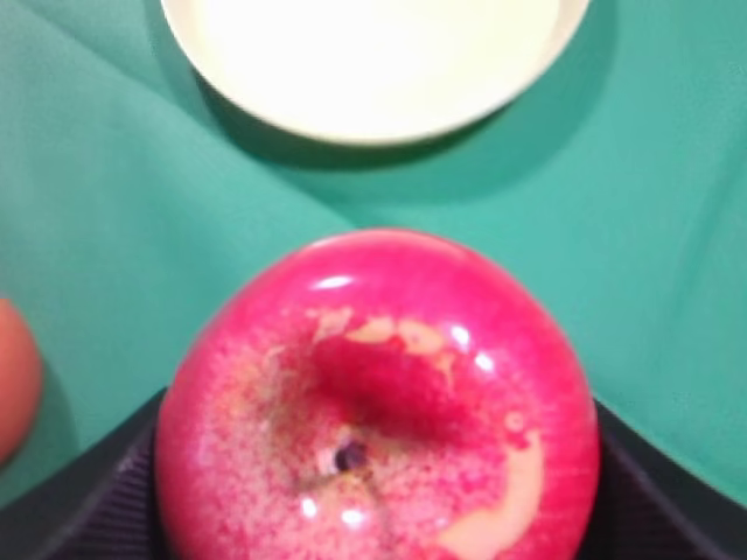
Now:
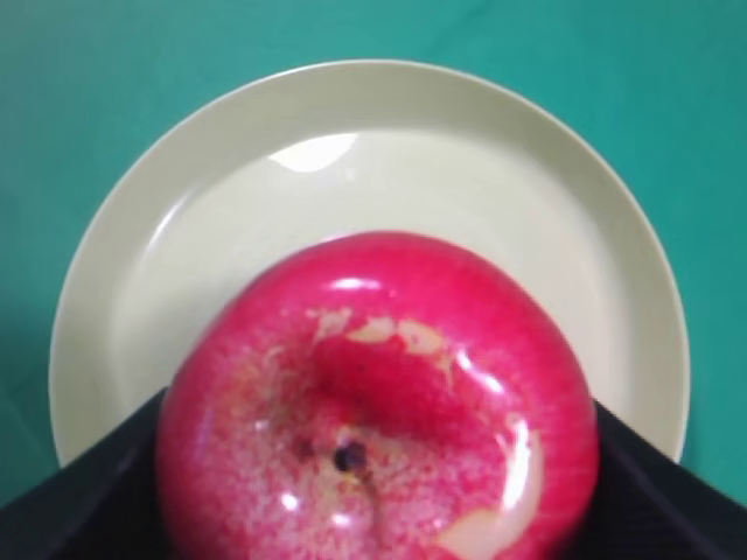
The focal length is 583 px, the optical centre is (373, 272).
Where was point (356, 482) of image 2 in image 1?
moved
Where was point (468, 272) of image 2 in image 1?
moved
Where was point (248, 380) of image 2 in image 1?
moved
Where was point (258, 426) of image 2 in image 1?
moved
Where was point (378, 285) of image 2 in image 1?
moved
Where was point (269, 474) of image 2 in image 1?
moved
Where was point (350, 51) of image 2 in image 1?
out of view
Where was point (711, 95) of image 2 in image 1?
out of view
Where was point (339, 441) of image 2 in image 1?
moved
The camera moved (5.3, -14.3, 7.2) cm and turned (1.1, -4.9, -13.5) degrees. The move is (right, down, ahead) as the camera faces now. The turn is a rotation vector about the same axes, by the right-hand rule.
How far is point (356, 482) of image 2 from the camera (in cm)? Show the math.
Match in image 1: it moved, so can't triangulate
Estimated depth ≈ 8.0 cm
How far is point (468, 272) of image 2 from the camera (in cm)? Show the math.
Match in image 1: it moved, so can't triangulate
Estimated depth ≈ 9.1 cm
